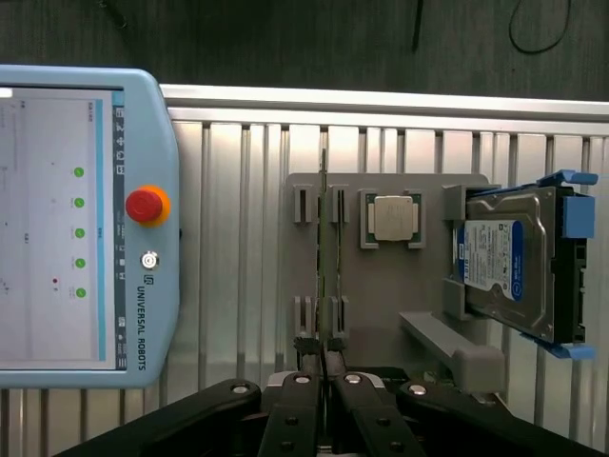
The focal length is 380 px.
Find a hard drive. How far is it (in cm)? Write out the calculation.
Location: (520, 261)
Edge pixels: (516, 328), (527, 187)
Size in the image = √((527 - 516)² + (328 - 187)²) = 141 px
Actual size ≈ 10.2 cm
Distance from the camera = focal length × actual size / size in the image = 380 × 10.2 / 141 = 27.5 cm
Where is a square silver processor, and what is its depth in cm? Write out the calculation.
Location: (394, 211)
Edge pixels: (393, 196), (393, 240)
Size in the image = 240 - 196 = 44 px
Actual size ≈ 4.3 cm
Distance from the camera = focal length × actual size / size in the image = 380 × 4.3 / 44 = 37.1 cm
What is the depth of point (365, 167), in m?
0.39
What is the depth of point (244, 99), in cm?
37.9
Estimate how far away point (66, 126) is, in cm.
33.8
